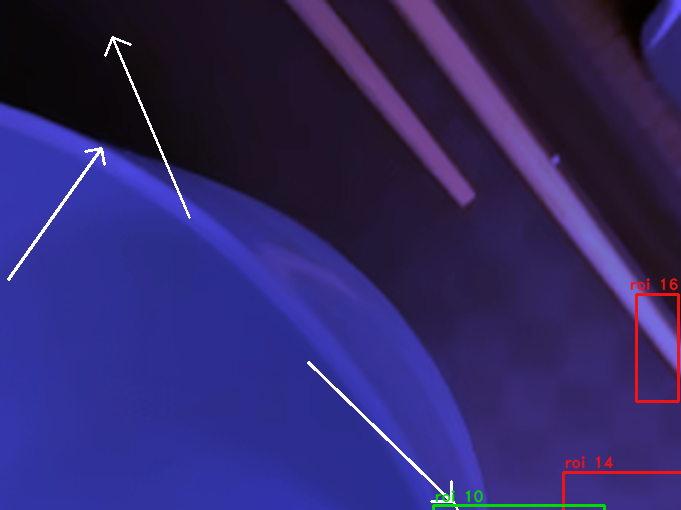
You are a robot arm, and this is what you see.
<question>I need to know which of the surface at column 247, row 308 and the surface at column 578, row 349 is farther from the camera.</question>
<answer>surface at column 578, row 349</answer>
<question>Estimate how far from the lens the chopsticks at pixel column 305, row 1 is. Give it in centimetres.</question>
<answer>20.9</answer>
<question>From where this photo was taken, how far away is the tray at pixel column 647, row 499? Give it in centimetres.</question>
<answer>20.2</answer>
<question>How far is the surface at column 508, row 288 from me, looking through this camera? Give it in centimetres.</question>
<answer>20.6</answer>
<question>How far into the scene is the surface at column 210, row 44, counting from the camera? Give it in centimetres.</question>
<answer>21.1</answer>
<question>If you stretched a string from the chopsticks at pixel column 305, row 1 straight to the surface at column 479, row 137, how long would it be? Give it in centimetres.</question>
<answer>4.7</answer>
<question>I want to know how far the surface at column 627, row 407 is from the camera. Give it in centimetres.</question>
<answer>20.4</answer>
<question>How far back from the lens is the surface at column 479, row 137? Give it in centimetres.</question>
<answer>20.8</answer>
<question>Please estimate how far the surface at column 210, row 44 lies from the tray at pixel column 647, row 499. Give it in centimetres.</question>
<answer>13.9</answer>
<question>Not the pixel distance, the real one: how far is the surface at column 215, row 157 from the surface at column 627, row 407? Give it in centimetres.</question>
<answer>10.5</answer>
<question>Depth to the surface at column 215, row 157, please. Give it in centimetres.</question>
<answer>20.8</answer>
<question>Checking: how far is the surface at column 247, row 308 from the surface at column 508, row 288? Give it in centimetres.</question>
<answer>9.5</answer>
